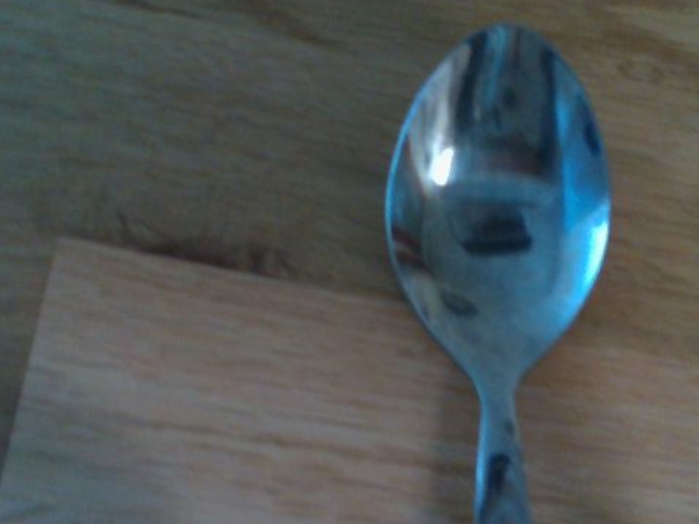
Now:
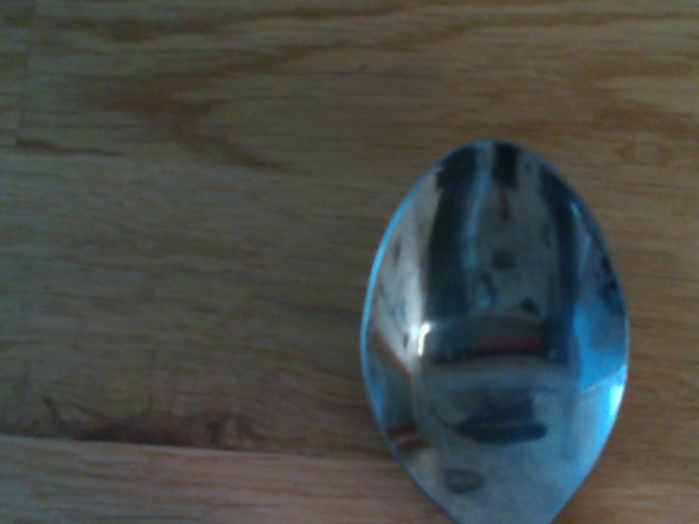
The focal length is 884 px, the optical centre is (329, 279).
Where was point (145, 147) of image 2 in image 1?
[222, 15]
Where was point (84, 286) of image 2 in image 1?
[159, 126]
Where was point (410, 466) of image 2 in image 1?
[419, 295]
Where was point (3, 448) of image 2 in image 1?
[79, 251]
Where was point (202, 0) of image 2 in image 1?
out of view
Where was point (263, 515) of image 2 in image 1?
[290, 332]
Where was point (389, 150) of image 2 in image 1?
[430, 43]
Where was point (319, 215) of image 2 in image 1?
[364, 91]
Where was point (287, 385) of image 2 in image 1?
[321, 229]
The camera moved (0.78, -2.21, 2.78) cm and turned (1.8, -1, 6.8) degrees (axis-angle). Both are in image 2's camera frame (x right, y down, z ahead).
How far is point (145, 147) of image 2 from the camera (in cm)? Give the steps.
In image 1: (222, 15)
Lens distortion: small
Corrected for the turn = (222, 15) rotated by (-1.8, 1, -6.8) degrees = (210, 59)
Shift in y = 59 - 147 = -88 px
Pixels from centre = 59 - 279 = -220 px
Depth = (focal length * move down - pixels from centre * move ahead) / shift = (884 * (-2.21) - (-220) * 2.78) / (-88) = (-1953.64 - (-611.6)) / (-88) = -1342.04 / (-88) = 15.3 cm
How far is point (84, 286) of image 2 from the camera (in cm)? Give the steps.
In image 1: (159, 126)
Lens distortion: small
Corrected for the turn = (159, 126) rotated by (-1.8, 1, -6.8) degrees = (161, 175)
Shift in y = 175 - 286 = -111 px
Pixels from centre = 175 - 279 = -104 px
Depth = (focal length * move down - pixels from centre * move ahead) / shift = (884 * (-2.21) - (-104) * 2.78) / (-111) = (-1953.64 - (-289.12)) / (-111) = -1664.52 / (-111) = 15.0 cm
